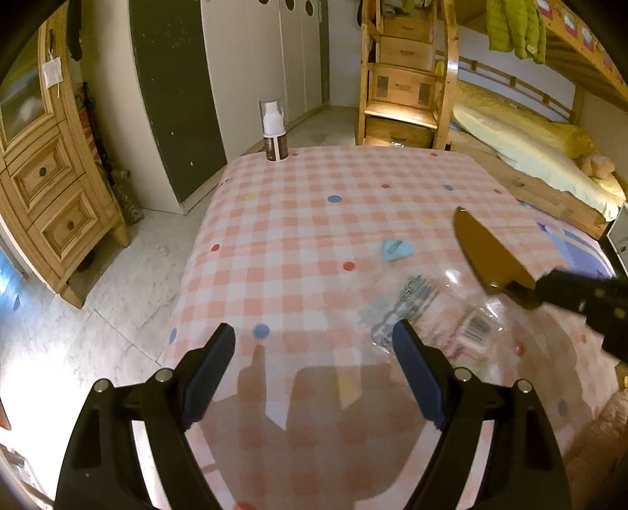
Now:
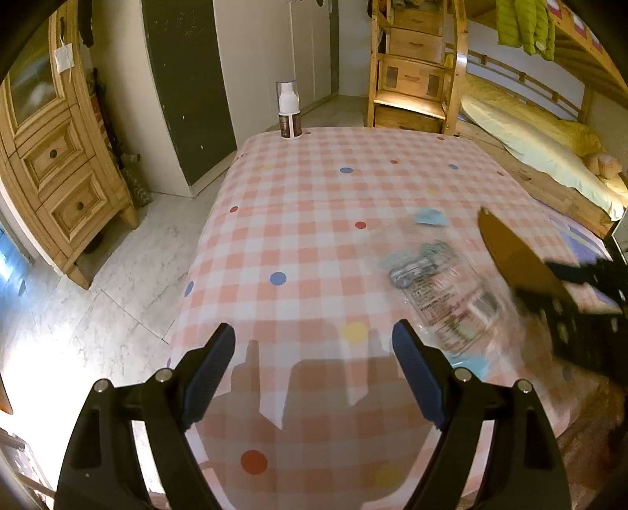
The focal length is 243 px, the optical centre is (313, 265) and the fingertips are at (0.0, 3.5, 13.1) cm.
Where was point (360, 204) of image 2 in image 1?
[349, 240]
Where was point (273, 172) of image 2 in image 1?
[258, 202]
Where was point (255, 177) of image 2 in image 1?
[238, 209]
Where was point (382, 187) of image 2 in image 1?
[373, 217]
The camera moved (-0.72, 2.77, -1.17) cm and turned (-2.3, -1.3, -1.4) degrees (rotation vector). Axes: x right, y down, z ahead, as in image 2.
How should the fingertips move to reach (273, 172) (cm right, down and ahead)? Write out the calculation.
Match in image 1: (258, 202)
Lens distortion: too large to triangulate
Depth: about 27.0 cm
Right of the camera: about -4.7 cm
Down from the camera: about -11.1 cm
Offset = (right, down, depth) - fingertips = (-4.7, -11.1, 27.0) - (0.0, 3.5, 13.1) = (-4.7, -14.6, 13.9) cm
Between the fingers? no
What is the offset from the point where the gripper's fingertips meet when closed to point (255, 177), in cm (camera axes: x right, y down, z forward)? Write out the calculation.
Match in image 1: (238, 209)
Lens distortion: too large to triangulate
Depth: about 26.6 cm
Right of the camera: about -6.8 cm
Down from the camera: about -10.3 cm
Offset = (right, down, depth) - fingertips = (-6.8, -10.3, 26.6) - (0.0, 3.5, 13.1) = (-6.8, -13.8, 13.5) cm
Between the fingers? no
